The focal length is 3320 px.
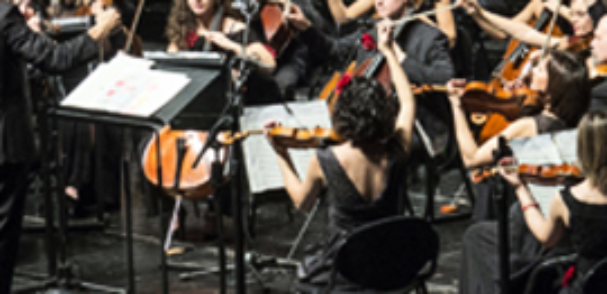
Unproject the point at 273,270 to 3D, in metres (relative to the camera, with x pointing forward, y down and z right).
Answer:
(14.12, 0.53, -0.13)

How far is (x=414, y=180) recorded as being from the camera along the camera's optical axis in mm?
17162

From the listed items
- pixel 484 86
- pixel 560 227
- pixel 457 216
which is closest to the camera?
pixel 560 227

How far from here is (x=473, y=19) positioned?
1614cm

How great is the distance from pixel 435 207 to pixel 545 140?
5.51 meters

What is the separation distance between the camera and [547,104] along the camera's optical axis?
1155 cm

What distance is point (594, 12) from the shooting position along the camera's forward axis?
48.1ft

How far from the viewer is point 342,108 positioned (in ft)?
35.1

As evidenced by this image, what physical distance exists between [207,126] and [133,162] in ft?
15.9

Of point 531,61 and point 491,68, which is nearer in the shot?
point 531,61

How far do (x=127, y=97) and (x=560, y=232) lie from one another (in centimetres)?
221

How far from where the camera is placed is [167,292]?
42.0 feet

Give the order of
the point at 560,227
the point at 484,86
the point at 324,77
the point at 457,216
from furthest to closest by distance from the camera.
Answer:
the point at 324,77
the point at 457,216
the point at 484,86
the point at 560,227

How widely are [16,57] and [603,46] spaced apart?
2.13 m

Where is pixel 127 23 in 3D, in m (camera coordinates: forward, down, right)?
(18.04, -0.67, -0.96)

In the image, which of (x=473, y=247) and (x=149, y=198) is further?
(x=149, y=198)

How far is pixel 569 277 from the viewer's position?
33.1 feet

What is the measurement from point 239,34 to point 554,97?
3954 millimetres

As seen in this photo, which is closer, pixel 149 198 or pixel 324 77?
pixel 149 198

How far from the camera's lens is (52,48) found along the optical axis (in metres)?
11.9

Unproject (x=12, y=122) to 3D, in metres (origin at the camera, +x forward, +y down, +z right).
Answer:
(11.93, -0.09, -1.05)

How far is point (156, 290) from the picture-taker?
45.1ft

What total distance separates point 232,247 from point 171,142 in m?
1.24
